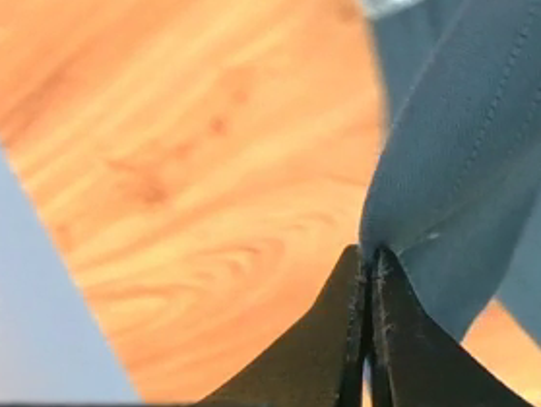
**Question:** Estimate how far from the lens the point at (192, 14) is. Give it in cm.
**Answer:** Somewhere near 36.1 cm.

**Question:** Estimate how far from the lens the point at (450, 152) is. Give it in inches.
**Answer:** It's about 5.3 in away.

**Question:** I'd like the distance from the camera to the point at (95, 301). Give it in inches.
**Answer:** I'd say 19.5 in.

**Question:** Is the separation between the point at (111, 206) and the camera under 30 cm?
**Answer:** no

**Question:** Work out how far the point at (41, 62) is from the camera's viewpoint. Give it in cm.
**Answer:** That's 44.2 cm.

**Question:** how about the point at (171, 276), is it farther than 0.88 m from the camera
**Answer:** no

